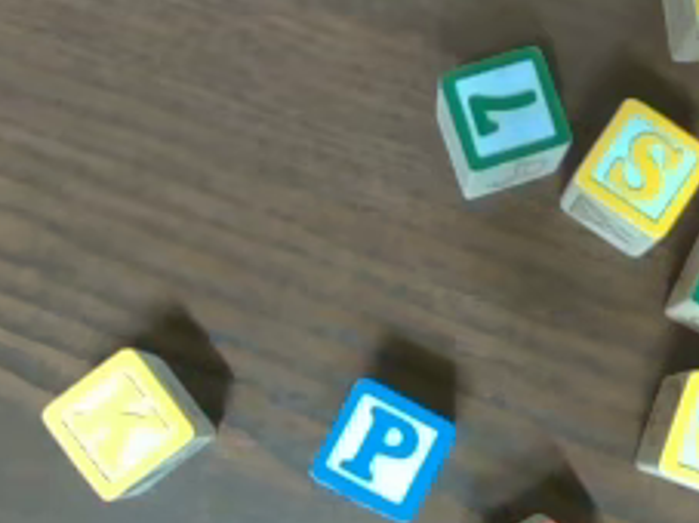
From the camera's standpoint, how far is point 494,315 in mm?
300

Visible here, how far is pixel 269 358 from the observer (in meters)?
0.302

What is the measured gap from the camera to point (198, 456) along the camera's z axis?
298mm

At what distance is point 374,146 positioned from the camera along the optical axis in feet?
1.022

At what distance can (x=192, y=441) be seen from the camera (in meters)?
0.277

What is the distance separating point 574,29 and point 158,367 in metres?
0.162

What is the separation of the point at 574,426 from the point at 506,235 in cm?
6.1

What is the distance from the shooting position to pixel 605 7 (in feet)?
1.034

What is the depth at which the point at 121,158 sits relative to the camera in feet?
1.036

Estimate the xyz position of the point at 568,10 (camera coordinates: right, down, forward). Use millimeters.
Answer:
(69, -78, 316)

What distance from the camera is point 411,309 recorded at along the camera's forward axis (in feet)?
0.990

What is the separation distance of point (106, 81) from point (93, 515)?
0.130 metres

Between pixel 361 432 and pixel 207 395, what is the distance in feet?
0.188

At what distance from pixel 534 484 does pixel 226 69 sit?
15.7 cm

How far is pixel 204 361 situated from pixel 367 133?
8.5 centimetres

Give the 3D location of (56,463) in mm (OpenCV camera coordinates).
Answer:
(-85, 60, 300)

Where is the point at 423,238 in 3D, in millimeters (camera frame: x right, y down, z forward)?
(23, -6, 305)

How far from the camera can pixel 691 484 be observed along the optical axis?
0.941ft
